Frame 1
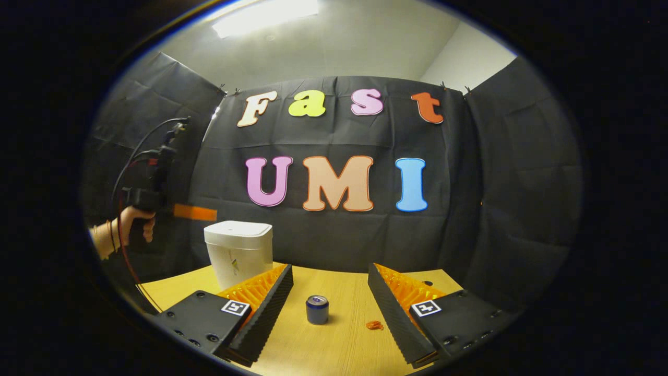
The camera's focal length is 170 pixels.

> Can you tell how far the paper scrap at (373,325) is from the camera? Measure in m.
About 0.368 m.
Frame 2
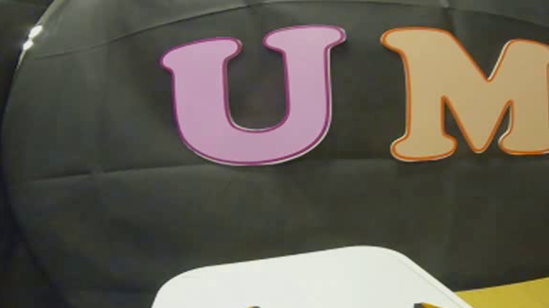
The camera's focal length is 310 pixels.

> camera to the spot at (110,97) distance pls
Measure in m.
About 0.520 m.
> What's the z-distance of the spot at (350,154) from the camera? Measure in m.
About 0.465 m.
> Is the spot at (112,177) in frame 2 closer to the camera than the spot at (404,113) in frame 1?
Yes.
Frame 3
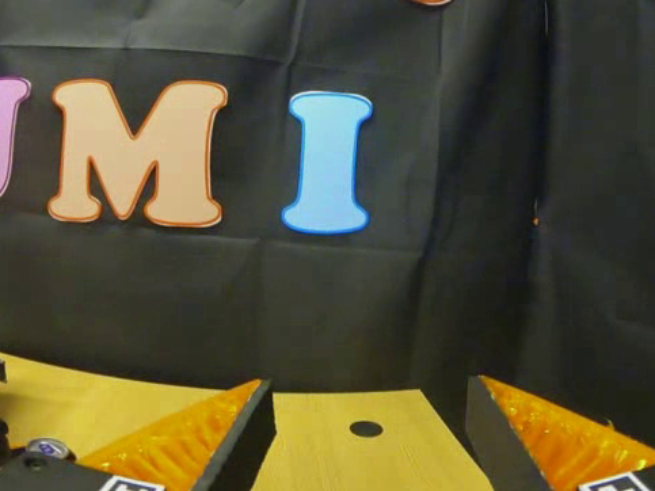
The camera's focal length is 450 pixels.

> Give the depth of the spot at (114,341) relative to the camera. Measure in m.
About 0.816 m.
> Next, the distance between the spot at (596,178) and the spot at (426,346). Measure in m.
About 0.545 m.
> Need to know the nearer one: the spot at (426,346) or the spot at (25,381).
The spot at (25,381).
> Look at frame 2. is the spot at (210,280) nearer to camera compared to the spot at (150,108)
Yes.
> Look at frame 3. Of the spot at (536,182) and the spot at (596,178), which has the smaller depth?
The spot at (596,178).
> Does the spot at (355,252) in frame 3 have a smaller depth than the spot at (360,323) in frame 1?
No.
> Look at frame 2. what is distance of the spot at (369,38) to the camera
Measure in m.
About 0.423 m.
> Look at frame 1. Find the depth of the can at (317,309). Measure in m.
About 0.363 m.
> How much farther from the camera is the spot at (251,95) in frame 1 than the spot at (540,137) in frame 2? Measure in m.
0.580 m.
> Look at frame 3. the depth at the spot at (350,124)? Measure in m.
About 0.865 m.
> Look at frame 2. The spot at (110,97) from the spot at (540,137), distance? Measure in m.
About 0.810 m.
